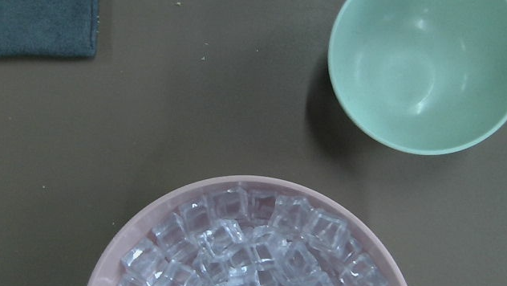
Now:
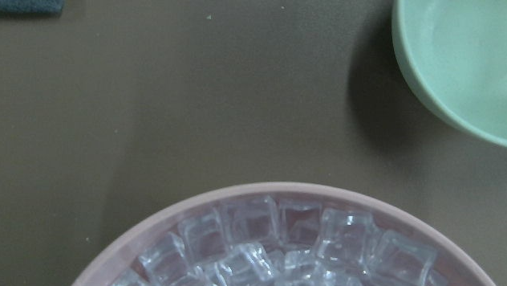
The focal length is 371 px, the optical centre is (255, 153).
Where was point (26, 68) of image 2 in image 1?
[68, 97]
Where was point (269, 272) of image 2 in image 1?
[240, 238]
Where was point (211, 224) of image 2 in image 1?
[202, 208]
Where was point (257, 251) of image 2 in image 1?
[233, 225]
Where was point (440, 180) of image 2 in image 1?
[377, 178]
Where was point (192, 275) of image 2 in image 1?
[188, 240]
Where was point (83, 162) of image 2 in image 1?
[110, 166]
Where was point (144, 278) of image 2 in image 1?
[156, 244]
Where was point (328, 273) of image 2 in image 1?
[283, 241]
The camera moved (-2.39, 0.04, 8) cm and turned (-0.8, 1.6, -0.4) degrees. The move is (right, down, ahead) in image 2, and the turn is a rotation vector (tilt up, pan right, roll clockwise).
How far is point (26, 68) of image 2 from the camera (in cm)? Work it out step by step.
Match in image 1: (68, 97)
Lens distortion: small
Corrected for the turn = (68, 97) rotated by (0.8, -1.6, 0.4) degrees = (55, 89)
Disparity in x = 55 - 26 = 29 px
Pixels from centre = 55 - 255 = -200 px
Depth = (focal length * move right - pixels from centre * move ahead) / disparity = (371 * (-2.39) - (-200) * 8) / 29 = (-886.69 - (-1600)) / 29 = 713.31 / 29 = 24.6 cm
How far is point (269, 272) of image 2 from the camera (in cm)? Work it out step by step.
Match in image 1: (240, 238)
Lens distortion: small
Corrected for the turn = (240, 238) rotated by (0.8, -1.6, 0.4) degrees = (229, 233)
Disparity in x = 229 - 269 = -40 px
Pixels from centre = 229 - 255 = -26 px
Depth = (focal length * move right - pixels from centre * move ahead) / disparity = (371 * (-2.39) - (-26) * 8) / (-40) = (-886.69 - (-208)) / (-40) = -678.69 / (-40) = 17.0 cm
